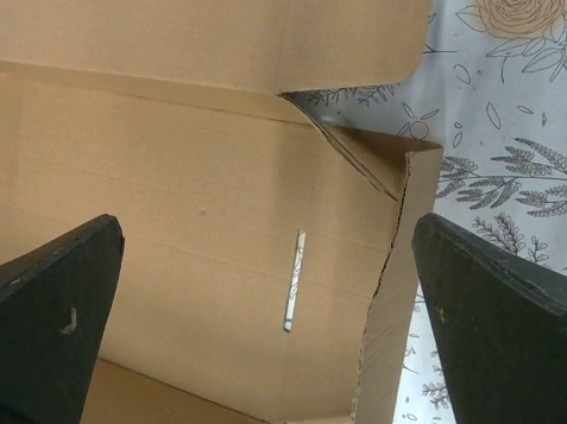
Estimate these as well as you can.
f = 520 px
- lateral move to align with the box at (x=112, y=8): 3.0 in left.
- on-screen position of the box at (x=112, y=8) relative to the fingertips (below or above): Above.
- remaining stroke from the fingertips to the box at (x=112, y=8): 5.5 in.
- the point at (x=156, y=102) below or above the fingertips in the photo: Above.
